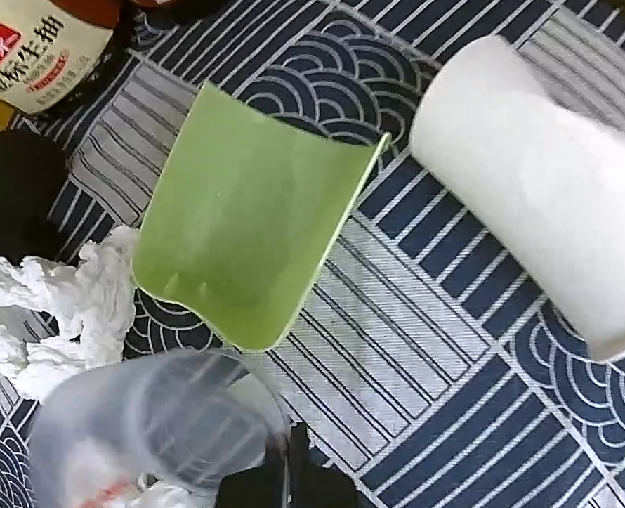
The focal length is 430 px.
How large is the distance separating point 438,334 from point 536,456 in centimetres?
6.2

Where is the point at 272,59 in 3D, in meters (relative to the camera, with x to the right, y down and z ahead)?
(-0.017, -0.092, 0.187)

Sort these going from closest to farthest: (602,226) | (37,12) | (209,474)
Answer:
(602,226) < (209,474) < (37,12)

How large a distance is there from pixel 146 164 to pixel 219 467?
144 mm

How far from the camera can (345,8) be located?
0.182 metres

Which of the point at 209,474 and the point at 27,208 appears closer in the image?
the point at 209,474

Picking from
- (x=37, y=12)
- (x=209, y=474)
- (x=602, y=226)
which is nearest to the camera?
(x=602, y=226)

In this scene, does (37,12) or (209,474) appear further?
(37,12)

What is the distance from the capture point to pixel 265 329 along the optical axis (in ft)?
0.458

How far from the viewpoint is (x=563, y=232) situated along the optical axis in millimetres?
100

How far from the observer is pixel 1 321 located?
17.2cm

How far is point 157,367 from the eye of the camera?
139 mm

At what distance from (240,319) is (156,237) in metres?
0.046

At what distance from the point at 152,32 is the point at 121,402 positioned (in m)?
0.200

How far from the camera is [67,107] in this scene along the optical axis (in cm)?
21.5

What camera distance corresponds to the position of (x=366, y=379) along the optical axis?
0.512 ft

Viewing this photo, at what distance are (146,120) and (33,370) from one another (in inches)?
5.40

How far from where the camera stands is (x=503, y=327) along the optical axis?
0.146m

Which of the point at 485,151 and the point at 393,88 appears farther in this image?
the point at 393,88

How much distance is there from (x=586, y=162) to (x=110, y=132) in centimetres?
21.5

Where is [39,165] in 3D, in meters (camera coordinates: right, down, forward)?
(-0.137, -0.052, 0.186)

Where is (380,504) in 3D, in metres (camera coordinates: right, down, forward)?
(0.028, 0.096, 0.146)

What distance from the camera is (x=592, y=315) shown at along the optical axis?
10.2 centimetres
